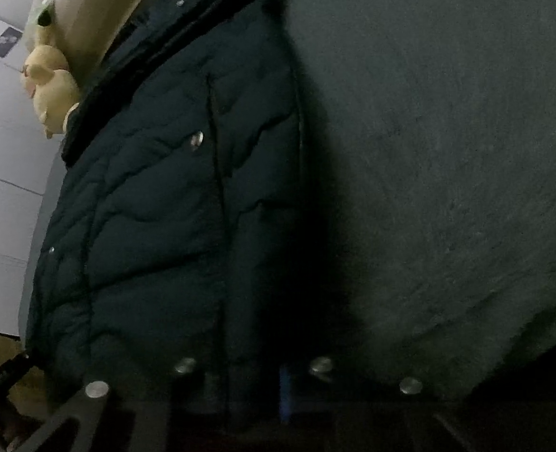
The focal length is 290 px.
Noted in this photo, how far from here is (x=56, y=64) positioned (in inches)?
21.98

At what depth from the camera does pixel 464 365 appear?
9.2 cm

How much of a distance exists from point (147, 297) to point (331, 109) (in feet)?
0.55

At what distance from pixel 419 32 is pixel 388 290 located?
0.16m

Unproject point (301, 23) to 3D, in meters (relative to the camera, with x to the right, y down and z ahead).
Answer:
(0.024, -0.171, 0.204)

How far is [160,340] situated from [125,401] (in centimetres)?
9.6

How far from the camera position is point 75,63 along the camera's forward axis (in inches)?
25.60

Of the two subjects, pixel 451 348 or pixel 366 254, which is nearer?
pixel 451 348

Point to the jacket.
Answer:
(167, 229)

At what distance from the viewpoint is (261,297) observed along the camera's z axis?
11.3 cm

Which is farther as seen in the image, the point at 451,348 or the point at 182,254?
the point at 182,254

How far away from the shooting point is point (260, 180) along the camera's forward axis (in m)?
0.14

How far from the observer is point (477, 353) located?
91 mm

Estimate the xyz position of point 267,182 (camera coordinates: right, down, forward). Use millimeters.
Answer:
(-5, -20, 134)

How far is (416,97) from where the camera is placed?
0.14 metres

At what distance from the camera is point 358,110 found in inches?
6.08

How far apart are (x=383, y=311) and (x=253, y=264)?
61mm

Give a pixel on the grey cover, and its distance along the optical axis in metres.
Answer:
(457, 144), 0.118 metres

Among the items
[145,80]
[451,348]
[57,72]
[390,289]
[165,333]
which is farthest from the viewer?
[57,72]
